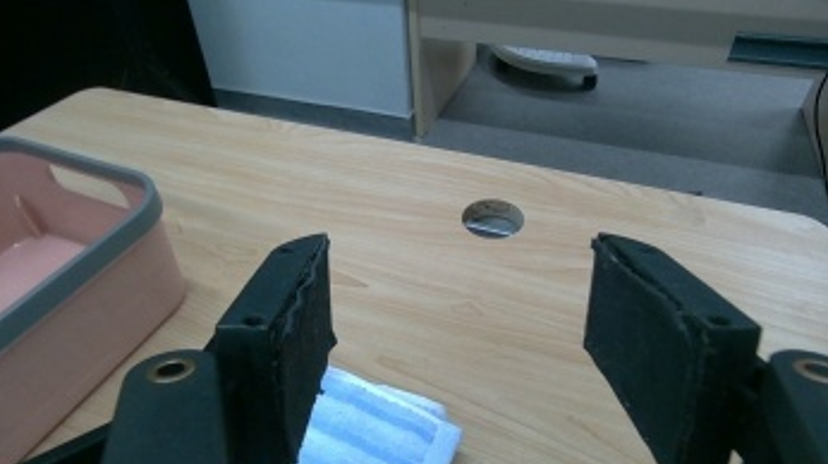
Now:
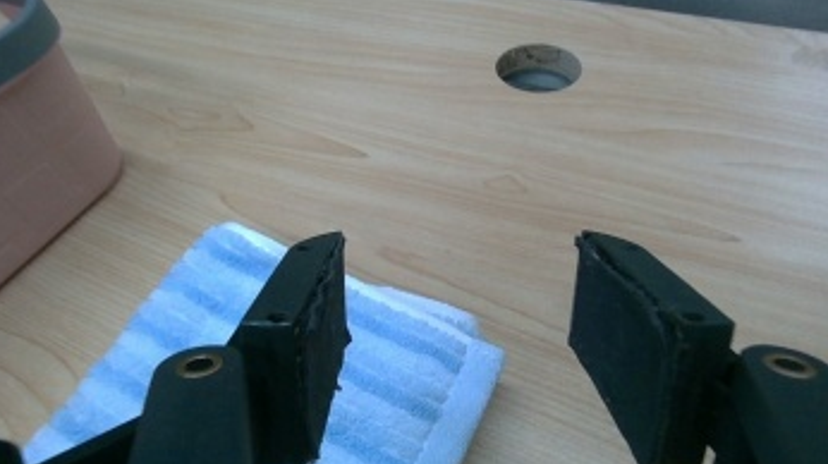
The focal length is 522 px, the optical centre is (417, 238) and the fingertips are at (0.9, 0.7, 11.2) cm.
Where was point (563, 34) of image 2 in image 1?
[511, 192]
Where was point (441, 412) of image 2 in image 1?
out of view
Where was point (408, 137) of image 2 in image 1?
[396, 272]
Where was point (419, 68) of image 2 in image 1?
[406, 216]
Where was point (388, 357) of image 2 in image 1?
[387, 433]
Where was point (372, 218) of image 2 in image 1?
[371, 334]
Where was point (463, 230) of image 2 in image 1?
[436, 344]
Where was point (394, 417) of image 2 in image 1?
out of view
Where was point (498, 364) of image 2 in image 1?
[458, 438]
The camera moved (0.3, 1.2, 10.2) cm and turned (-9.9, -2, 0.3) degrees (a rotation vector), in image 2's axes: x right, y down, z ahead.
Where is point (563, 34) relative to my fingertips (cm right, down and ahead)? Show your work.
Match in image 1: (511, 192)
Lens distortion: small
Corrected for the turn = (511, 192) rotated by (9.9, 2, -0.3) degrees = (533, 98)
Disparity in y = 98 - 34 = 64 px
Pixels from centre = 98 - 238 = -140 px
Depth = (focal length * move down - pixels from centre * move ahead) / disparity = (522 * 1.2 - (-140) * 10.2) / 64 = (626.4 - (-1428)) / 64 = 2054.4 / 64 = 32.1 cm
Right of the camera = (x - centre x) * depth / focal length = (563 - 417) * 32.1 / 522 = 9.0 cm
Down from the camera = (y - centre y) * depth / focal length = (34 - 238) * 32.1 / 522 = -12.5 cm
From the fingertips = (right, down, depth) - fingertips = (9.0, -12.5, 32.1) - (0.9, 0.7, 11.2) = (8.1, -13.2, 20.9) cm
Between the fingers? no
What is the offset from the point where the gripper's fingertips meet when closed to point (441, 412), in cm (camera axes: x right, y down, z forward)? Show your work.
Match in image 1: out of view, so can't triangulate
Estimated depth ≈ 15.8 cm
Right of the camera = (x - centre x) * depth / focal length = (441 - 417) * 15.8 / 522 = 0.7 cm
Down from the camera = (y - centre y) * depth / focal length = (412 - 238) * 15.8 / 522 = 5.3 cm
From the fingertips = (right, down, depth) - fingertips = (0.7, 5.3, 15.8) - (0.9, 0.7, 11.2) = (-0.2, 4.6, 4.6) cm
Between the fingers? no
